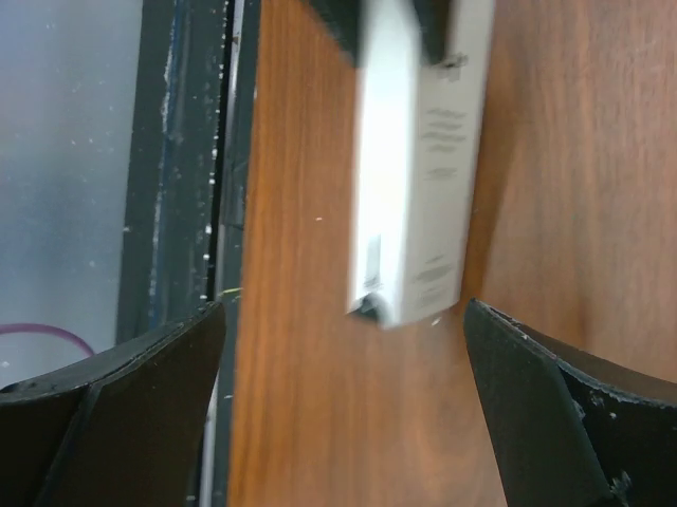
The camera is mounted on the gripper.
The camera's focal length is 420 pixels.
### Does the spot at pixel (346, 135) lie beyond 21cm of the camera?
yes

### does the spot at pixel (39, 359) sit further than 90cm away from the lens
no

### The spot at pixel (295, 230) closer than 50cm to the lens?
yes

